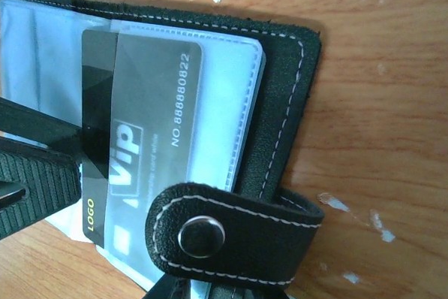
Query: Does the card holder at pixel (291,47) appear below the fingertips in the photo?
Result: No.
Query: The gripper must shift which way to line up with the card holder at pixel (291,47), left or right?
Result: It's right for the card holder at pixel (291,47).
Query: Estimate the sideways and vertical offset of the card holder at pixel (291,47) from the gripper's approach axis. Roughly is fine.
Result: Move the gripper 2 cm to the right and 7 cm up.
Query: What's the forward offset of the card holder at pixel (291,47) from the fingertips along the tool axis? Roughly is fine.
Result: Around 1 cm to go.
